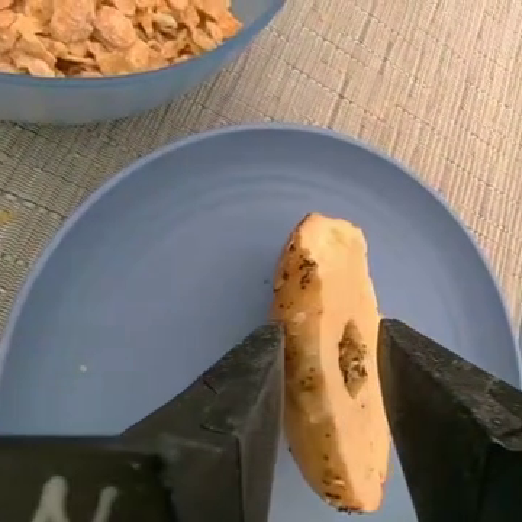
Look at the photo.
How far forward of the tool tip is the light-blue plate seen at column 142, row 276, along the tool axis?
2.2 in

